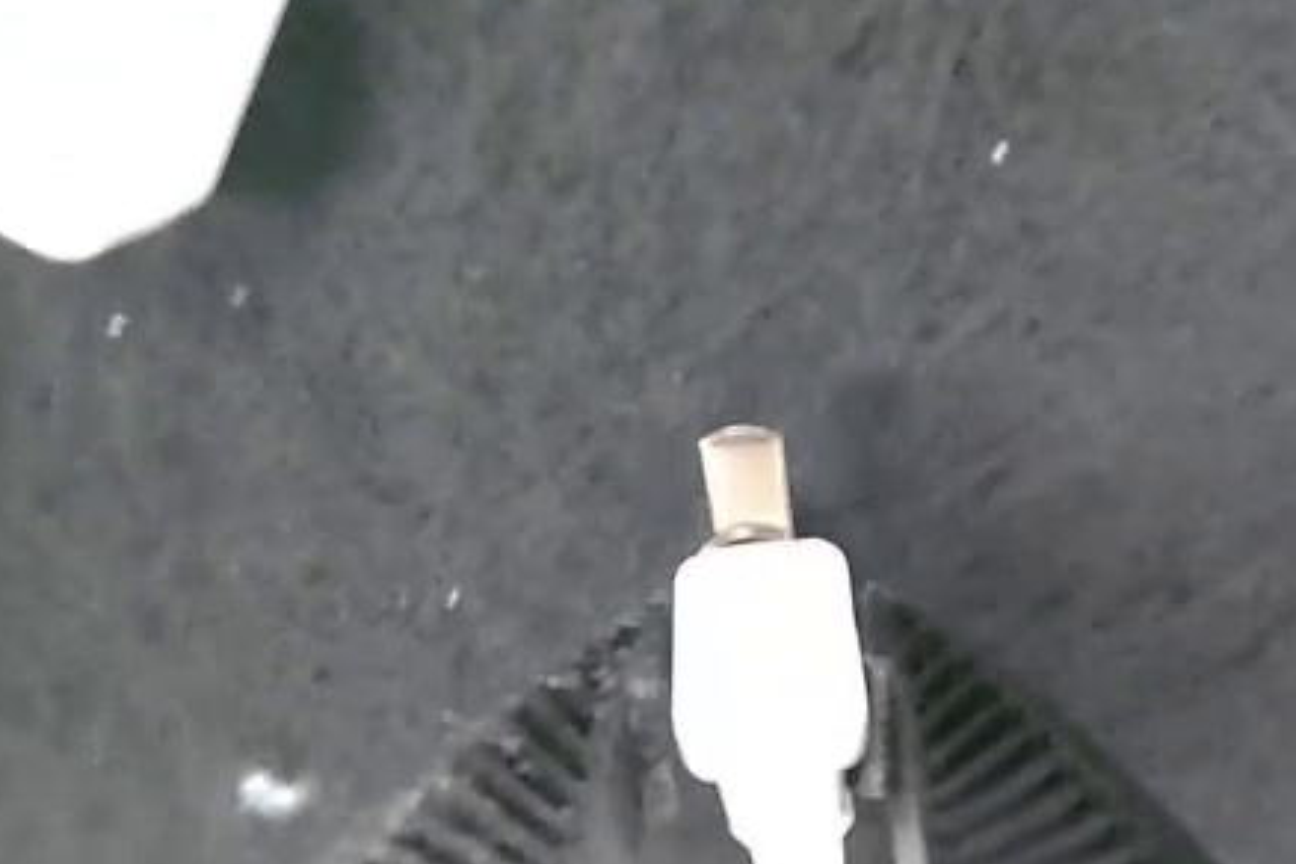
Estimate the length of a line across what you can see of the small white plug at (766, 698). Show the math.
Actual size ≈ 1.6 cm
Endpoints: (670, 698), (868, 698)
Size in pixels = 868 - 670 = 198 px
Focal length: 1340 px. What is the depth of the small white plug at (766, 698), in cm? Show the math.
Distance = focal length × actual size / size in pixels = 1340 × 1.6 / 198 = 10.8 cm
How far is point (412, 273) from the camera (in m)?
0.116
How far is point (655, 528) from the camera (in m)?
0.126
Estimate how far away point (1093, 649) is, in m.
0.132
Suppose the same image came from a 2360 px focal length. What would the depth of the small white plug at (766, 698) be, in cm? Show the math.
Distance = focal length × actual size / size in pixels = 2360 × 1.6 / 198 = 19.1 cm
